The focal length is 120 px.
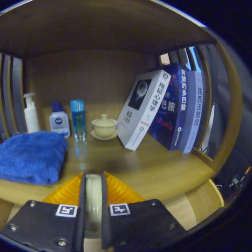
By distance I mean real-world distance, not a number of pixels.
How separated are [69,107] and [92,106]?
8.6 centimetres

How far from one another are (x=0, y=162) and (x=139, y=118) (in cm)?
32.4

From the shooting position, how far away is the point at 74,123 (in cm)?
31.5

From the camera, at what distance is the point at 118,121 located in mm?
425

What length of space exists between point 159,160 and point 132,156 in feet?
0.227

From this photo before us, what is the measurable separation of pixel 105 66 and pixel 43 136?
1.135ft

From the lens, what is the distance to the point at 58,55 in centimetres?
30.1

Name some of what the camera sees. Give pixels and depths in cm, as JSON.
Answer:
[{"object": "countertop", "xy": [148, 168], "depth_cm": 23.3}]

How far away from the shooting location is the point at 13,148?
0.134 m

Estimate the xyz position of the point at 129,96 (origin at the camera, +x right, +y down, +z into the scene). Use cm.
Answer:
(1.8, -12.0, 41.5)

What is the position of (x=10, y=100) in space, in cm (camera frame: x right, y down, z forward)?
(-33.3, -9.7, 21.4)

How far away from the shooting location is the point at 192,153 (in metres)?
0.301

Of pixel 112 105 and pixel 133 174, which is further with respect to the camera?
pixel 112 105

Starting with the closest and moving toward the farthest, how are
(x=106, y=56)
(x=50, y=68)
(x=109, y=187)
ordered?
(x=109, y=187) < (x=50, y=68) < (x=106, y=56)

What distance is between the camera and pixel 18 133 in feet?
0.844

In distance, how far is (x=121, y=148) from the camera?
1.013 ft

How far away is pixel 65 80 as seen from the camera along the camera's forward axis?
34.6 centimetres

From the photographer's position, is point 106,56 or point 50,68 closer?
point 50,68
